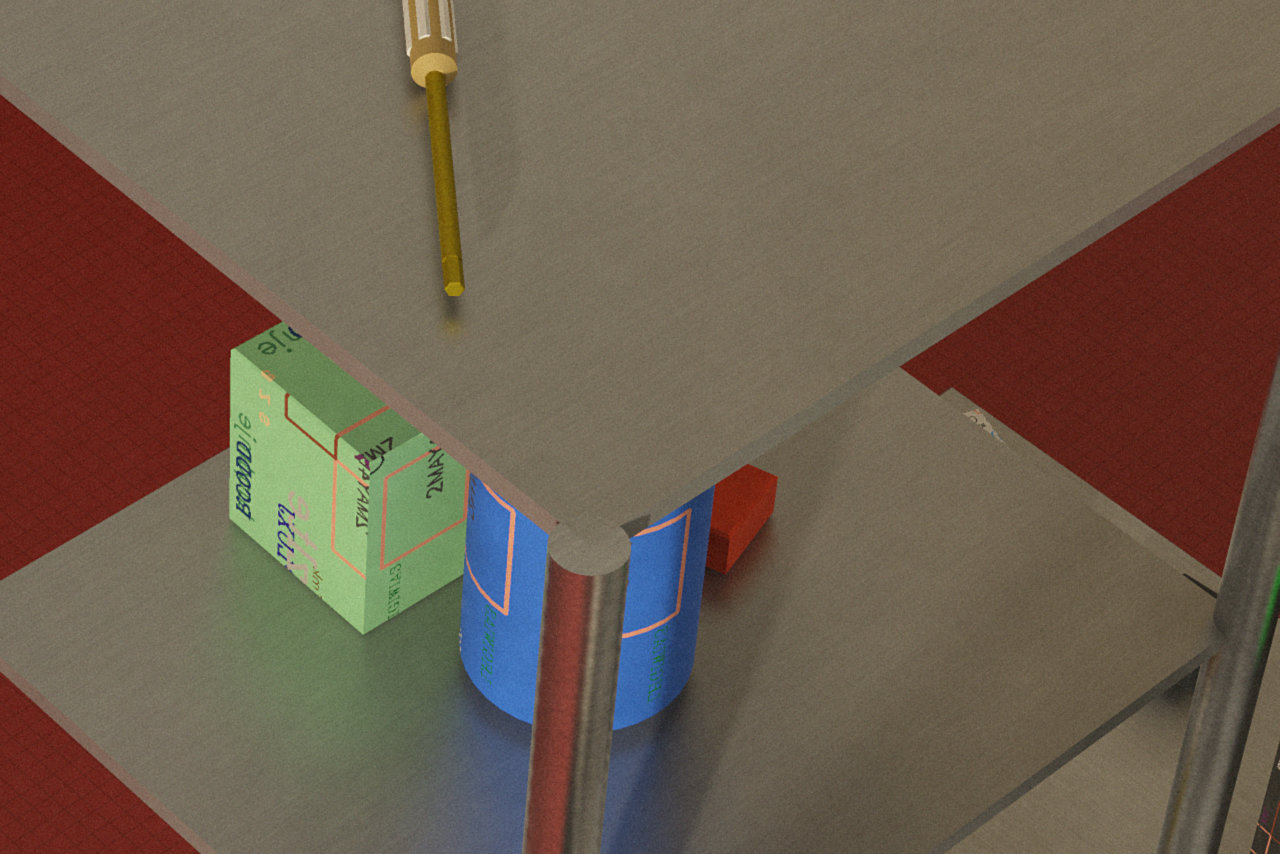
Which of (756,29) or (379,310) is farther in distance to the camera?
(756,29)

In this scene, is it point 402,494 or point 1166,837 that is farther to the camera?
point 1166,837

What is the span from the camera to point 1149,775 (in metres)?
1.598

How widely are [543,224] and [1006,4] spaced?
0.526 feet

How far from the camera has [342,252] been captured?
106.9 centimetres

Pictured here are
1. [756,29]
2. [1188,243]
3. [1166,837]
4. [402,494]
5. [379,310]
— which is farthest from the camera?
[1188,243]

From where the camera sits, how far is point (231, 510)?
4.331 ft

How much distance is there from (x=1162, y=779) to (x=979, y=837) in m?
0.078

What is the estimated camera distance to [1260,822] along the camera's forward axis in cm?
146.0

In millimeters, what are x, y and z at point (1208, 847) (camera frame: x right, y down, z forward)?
(185, 137, 1387)

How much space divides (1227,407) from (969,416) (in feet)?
4.782

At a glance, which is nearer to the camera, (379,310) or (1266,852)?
(379,310)

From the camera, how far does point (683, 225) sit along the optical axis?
108.6 cm

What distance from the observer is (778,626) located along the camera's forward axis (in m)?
1.308

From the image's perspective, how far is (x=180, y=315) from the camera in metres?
3.040

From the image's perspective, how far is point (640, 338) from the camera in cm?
105.4

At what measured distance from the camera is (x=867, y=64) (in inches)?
44.80

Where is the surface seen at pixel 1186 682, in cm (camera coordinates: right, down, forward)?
(20.8, 9.7, 162.1)

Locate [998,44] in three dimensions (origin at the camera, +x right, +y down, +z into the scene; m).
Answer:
(0.097, -0.103, 1.148)

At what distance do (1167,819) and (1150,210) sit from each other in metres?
1.849

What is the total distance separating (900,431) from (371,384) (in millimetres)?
365

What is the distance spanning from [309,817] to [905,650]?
0.194m

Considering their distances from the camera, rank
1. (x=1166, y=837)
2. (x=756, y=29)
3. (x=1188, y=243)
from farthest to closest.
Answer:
1. (x=1188, y=243)
2. (x=1166, y=837)
3. (x=756, y=29)
